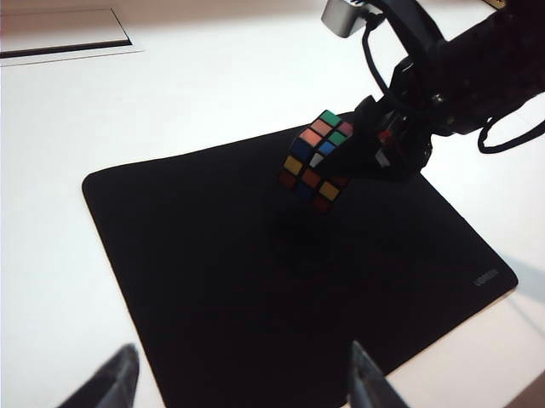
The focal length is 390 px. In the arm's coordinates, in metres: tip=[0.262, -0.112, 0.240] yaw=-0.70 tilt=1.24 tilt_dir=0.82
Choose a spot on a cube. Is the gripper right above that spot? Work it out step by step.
Cube: pixel (317, 160)
Where the gripper would land: below the picture
Offset right in the picture ≈ 0.059 m
Offset up in the picture ≈ 0.219 m
Picture right, in the arm's axes = (cos(yaw), sin(yaw)) = (cos(-0.70), sin(-0.70)) = (0.765, -0.644)
Picture up, in the arm's axes = (-sin(yaw), cos(yaw)) = (0.644, 0.765)
Move = offset right × picture right + offset up × picture up = 0.059 × (0.765, -0.644) + 0.219 × (0.644, 0.765) = (0.186, 0.130) m
Goal = tip + move = (0.262, -0.112) + (0.186, 0.130) = (0.448, 0.018) m
Length of the move = √(0.186² + 0.130²) = 0.227 m
Lined up (within 0.02 m)? 0.227 ≥ 0.02, so no
